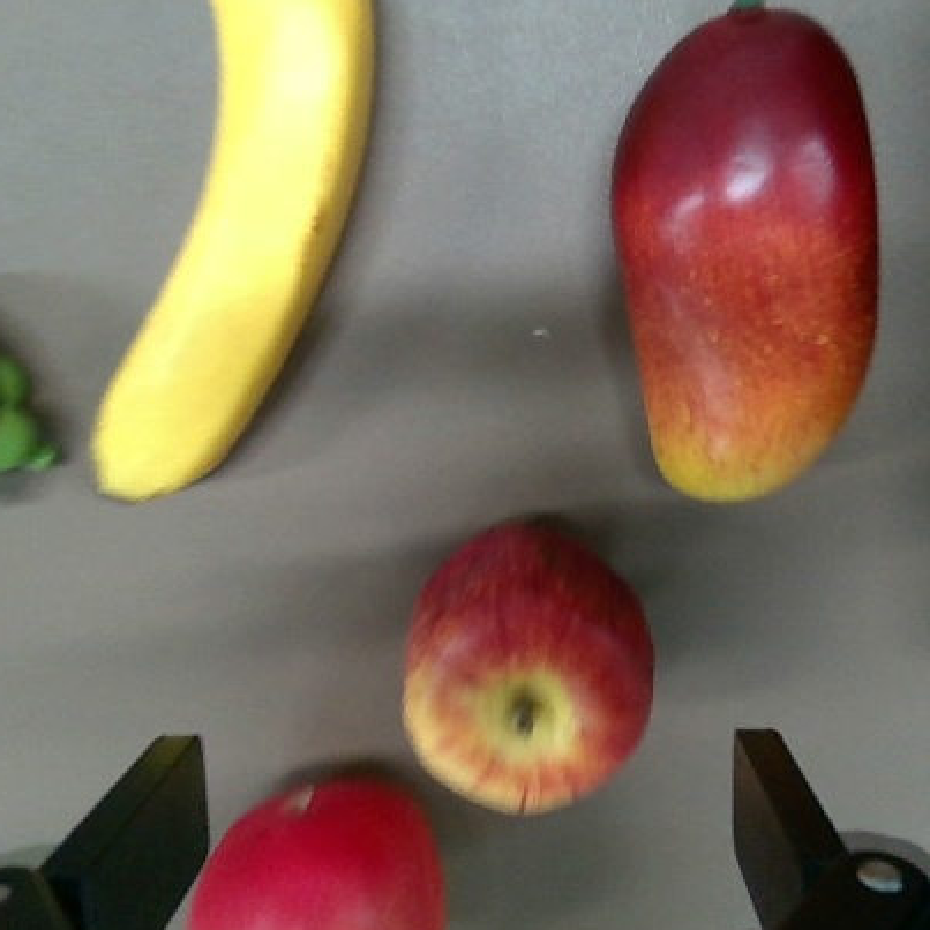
When the apple at 529,663 and the banana at 248,151 are slid together sideways, which edge of the banana at 248,151 makes contact, left or right? Answer: right
Which edge should a side-to-side scan start from, left or right, if the banana at 248,151 is meant to come after the apple at 529,663? Answer: right
